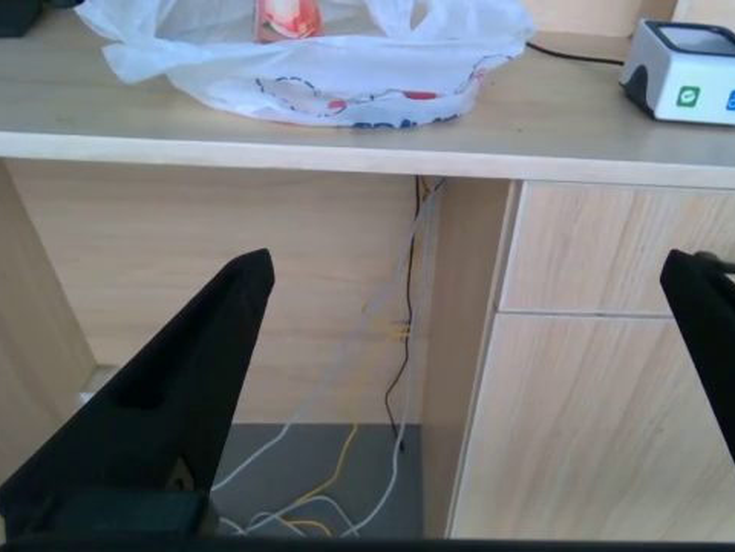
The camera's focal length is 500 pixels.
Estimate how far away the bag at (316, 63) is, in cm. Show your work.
Physical size: about 29.0 cm
Endpoints: (109, 63), (503, 63)
Size in pixels = 503 - 109 = 394 px
Depth = focal length * physical size / size in pixels = 500 * 29.0 / 394 = 36.8 cm
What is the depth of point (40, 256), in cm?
91.7
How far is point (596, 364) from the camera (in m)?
0.514
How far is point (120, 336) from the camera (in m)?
1.094
